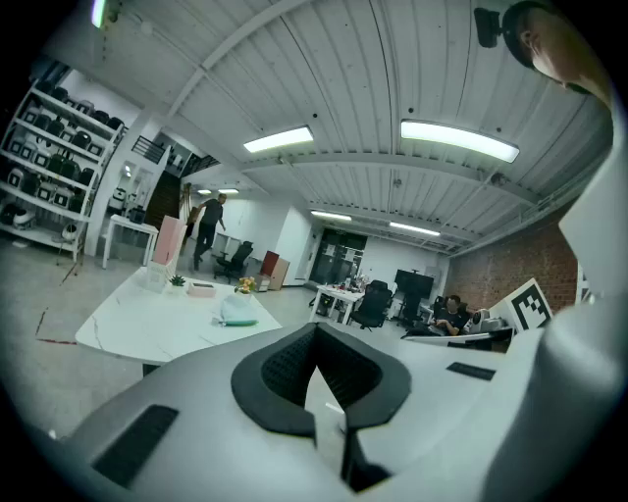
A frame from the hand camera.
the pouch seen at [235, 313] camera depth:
55.4 centimeters
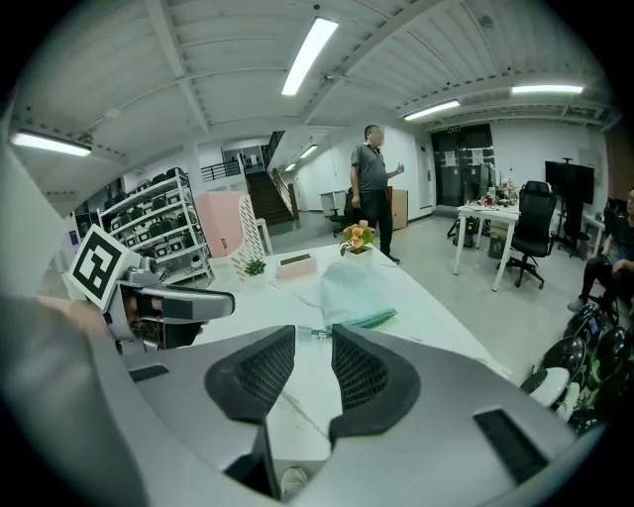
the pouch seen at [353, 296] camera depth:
31.4 centimeters
